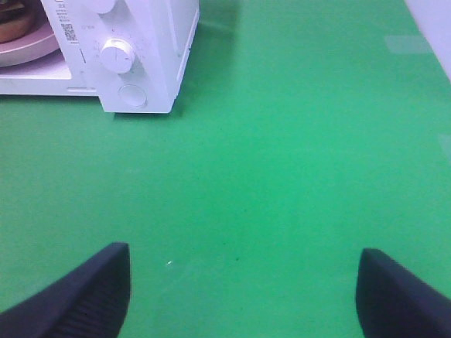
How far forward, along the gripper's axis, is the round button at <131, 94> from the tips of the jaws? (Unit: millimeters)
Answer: 401 mm.
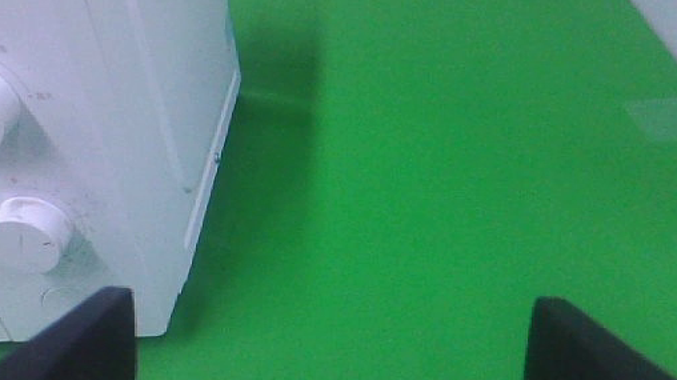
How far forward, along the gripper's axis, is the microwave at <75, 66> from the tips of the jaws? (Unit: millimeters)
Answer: 173 mm.
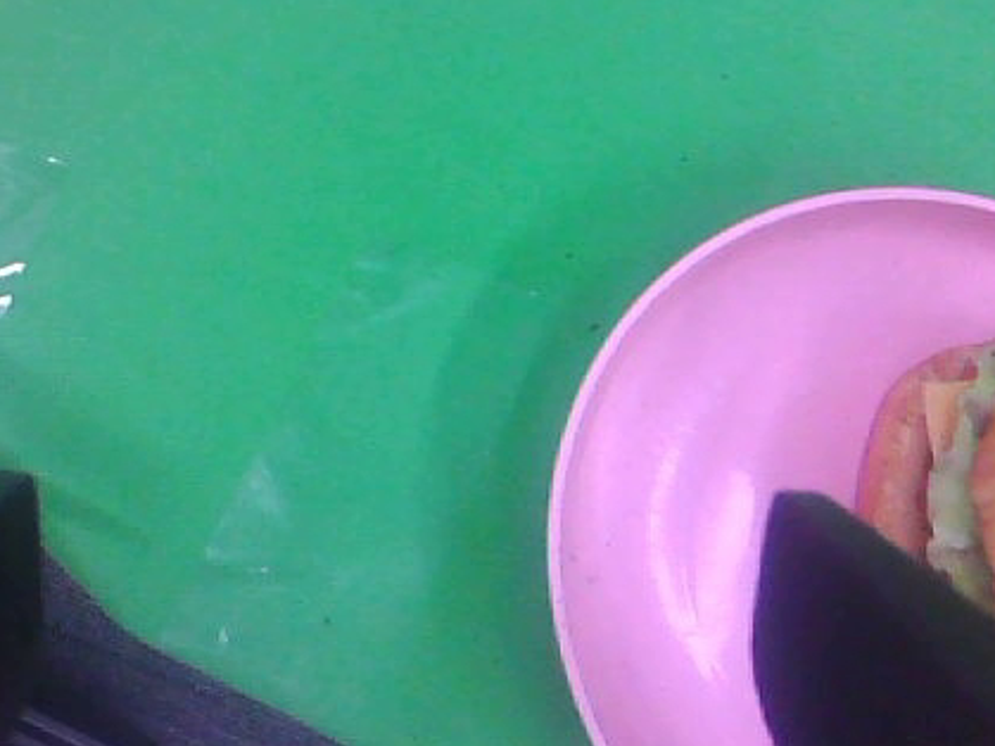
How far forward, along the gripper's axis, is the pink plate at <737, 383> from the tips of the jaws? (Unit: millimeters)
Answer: 205 mm.
